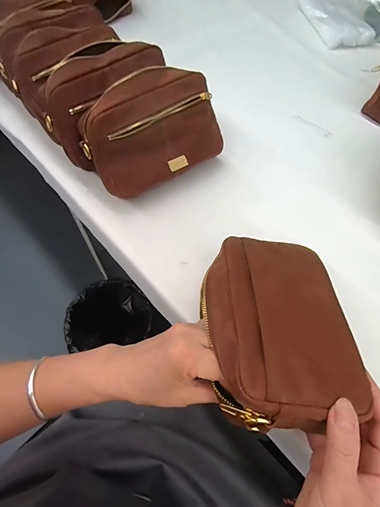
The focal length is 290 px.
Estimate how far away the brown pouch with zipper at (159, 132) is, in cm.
39.5
